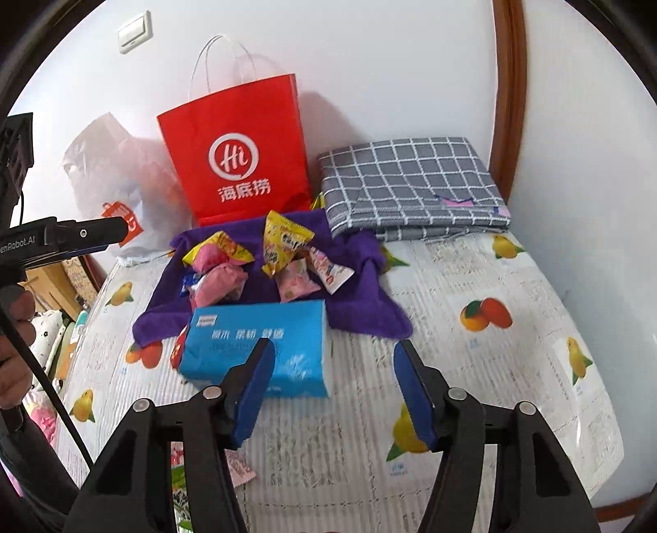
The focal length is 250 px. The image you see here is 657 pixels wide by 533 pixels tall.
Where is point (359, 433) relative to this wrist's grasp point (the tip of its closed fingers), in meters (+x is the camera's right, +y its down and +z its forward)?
(0.024, 0.114, 0.084)

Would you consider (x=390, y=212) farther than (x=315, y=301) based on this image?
Yes

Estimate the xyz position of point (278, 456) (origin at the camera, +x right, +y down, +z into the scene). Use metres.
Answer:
(-0.055, 0.175, 0.200)

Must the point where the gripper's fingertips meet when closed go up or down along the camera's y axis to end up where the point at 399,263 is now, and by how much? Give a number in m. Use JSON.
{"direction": "up", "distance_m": 0.060}

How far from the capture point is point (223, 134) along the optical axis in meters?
0.319

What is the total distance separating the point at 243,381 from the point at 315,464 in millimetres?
181

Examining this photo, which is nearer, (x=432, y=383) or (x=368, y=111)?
(x=432, y=383)

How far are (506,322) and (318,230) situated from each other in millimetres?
328

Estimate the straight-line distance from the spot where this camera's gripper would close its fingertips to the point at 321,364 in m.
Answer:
0.094

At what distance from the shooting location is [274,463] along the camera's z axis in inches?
7.66

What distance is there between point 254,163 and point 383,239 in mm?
243

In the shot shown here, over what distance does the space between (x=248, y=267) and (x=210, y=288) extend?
0.097 metres

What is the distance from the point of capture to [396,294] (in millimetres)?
330

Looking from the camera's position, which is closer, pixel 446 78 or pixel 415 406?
pixel 415 406

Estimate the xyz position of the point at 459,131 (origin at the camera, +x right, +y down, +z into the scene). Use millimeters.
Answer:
(292, -342, 460)

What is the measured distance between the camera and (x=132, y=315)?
340 mm

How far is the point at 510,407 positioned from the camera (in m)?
0.199

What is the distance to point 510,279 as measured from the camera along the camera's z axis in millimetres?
325

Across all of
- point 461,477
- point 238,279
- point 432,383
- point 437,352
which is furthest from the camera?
point 238,279

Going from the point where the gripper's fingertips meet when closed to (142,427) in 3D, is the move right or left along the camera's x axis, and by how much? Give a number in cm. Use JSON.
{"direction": "left", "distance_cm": 5.8}

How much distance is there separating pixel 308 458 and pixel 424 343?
0.180 metres

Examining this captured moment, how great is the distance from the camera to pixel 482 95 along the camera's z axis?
0.390 metres

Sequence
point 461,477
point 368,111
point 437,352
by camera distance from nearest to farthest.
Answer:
point 461,477
point 437,352
point 368,111

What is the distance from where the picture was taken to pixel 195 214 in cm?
42.4

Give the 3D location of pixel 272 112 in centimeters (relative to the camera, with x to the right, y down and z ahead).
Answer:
(-9.1, -24.8, 31.0)

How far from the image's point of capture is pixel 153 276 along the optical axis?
15.93 inches

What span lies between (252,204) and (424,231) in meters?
0.299
